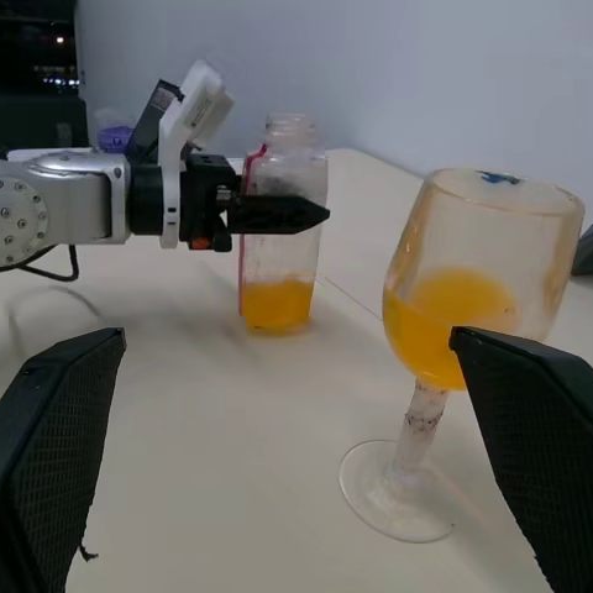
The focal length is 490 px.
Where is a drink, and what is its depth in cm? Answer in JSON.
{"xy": [450, 297], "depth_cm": 18.8}
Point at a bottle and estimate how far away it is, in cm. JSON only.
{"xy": [277, 271], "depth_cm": 36.8}
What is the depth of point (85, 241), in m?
0.316
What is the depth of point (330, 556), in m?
0.234
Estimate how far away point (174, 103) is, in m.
0.308
